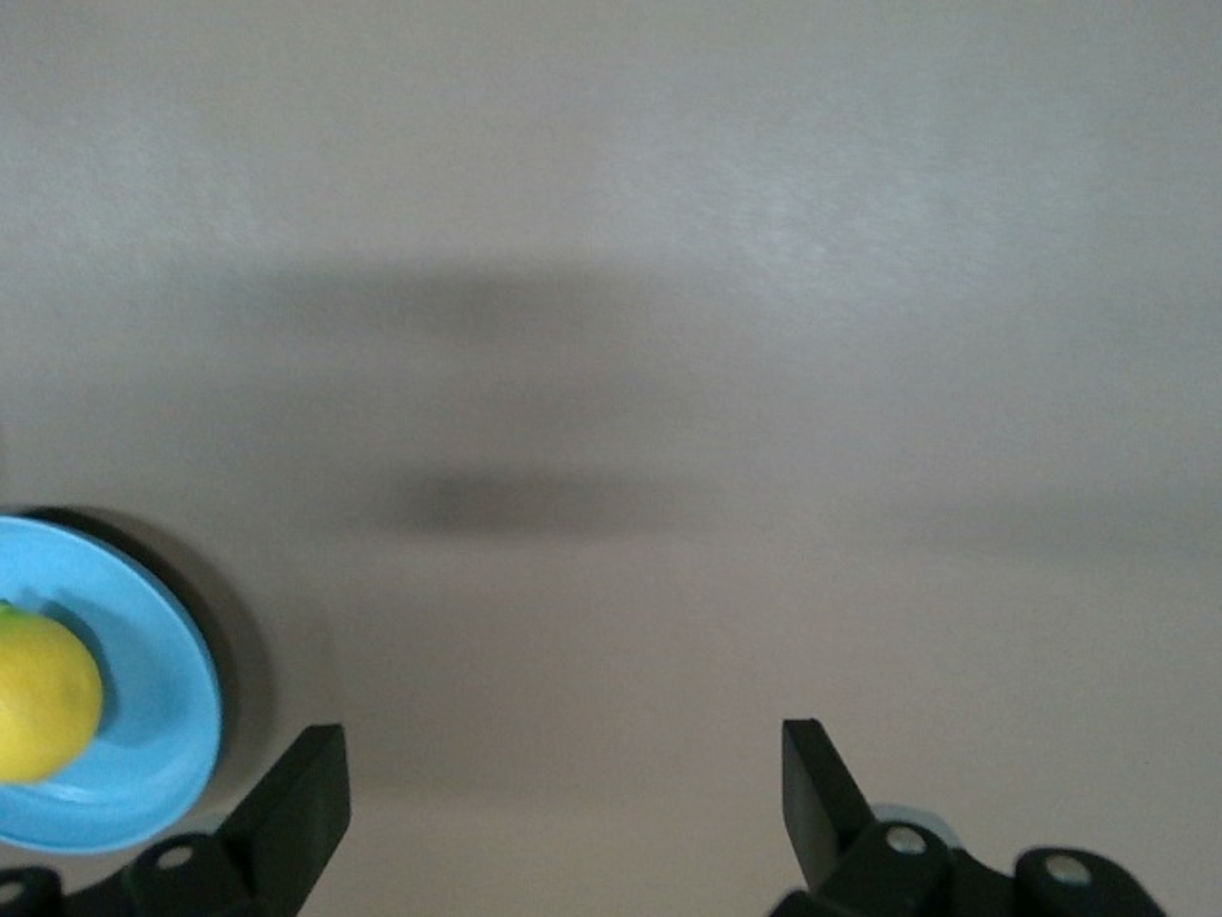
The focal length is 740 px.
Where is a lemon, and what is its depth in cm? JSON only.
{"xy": [39, 690], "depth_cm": 35.7}
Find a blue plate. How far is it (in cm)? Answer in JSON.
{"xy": [163, 669], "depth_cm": 39.9}
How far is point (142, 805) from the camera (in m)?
0.414
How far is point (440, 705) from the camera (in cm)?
40.3
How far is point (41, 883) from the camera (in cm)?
9.6
